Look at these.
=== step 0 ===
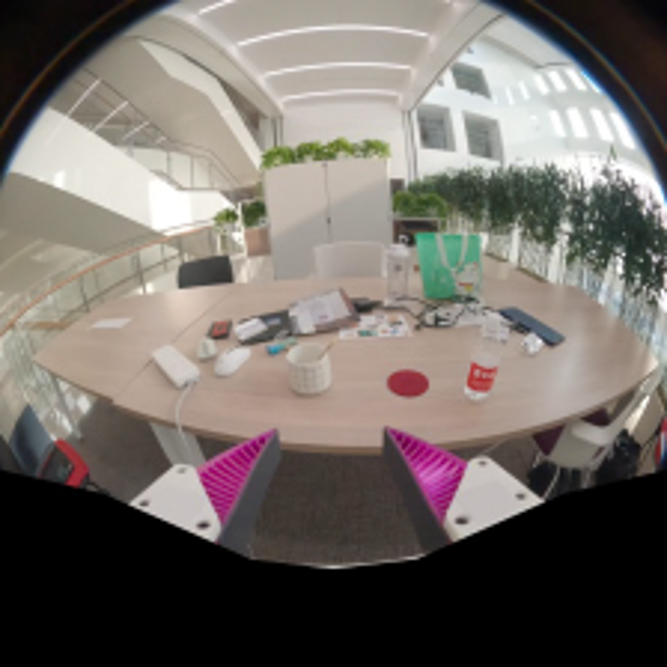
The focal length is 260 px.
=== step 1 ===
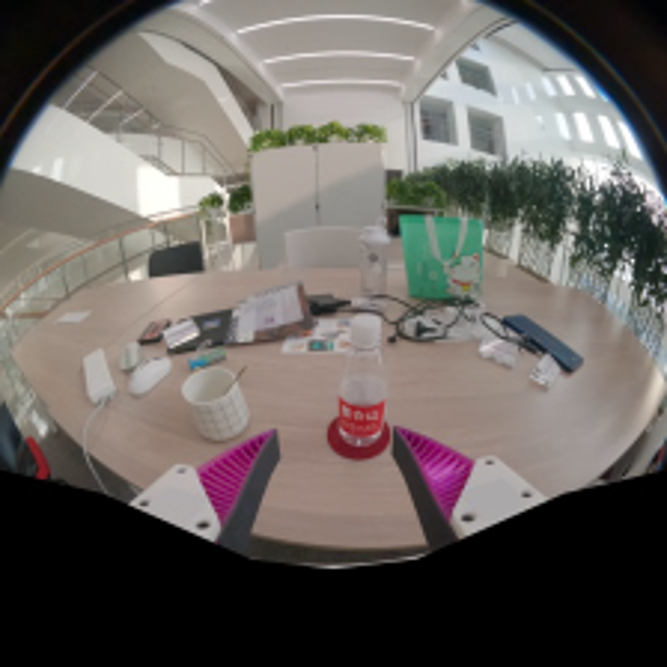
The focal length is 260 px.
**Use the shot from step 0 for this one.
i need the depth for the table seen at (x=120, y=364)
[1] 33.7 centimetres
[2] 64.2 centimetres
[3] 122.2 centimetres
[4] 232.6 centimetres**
2

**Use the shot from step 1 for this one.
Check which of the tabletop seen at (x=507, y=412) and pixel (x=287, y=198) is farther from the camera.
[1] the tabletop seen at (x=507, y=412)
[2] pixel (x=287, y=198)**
2

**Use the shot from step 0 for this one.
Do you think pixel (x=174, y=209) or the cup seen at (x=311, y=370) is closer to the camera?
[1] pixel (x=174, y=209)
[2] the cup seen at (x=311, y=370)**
2

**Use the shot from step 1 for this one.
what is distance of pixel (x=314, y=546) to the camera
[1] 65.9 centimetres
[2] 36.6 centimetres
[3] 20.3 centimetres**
3

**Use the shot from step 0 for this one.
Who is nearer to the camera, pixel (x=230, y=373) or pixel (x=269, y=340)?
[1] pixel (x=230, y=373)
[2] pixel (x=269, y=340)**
1

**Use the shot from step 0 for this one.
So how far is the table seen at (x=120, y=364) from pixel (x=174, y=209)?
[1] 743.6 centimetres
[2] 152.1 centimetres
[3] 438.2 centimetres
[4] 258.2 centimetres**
3

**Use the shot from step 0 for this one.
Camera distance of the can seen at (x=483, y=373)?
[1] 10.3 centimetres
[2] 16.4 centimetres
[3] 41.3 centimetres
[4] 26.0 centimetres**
3

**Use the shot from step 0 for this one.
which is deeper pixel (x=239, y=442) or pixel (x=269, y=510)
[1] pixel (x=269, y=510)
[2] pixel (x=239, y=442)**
1

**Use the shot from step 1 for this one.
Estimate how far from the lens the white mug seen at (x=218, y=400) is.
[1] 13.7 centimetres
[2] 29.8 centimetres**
2

